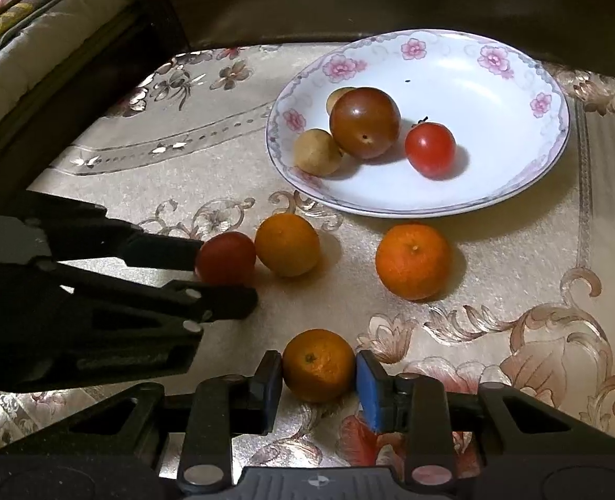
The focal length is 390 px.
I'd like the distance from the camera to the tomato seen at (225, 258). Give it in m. Approximately 0.194 metres.
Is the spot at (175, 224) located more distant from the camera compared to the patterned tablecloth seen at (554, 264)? yes
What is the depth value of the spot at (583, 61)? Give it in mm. That's 212 millimetres.
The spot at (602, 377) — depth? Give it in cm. 12.6 centimetres.
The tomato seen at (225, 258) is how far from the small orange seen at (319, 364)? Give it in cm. 8.7 centimetres
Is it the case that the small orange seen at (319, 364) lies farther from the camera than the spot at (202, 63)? no
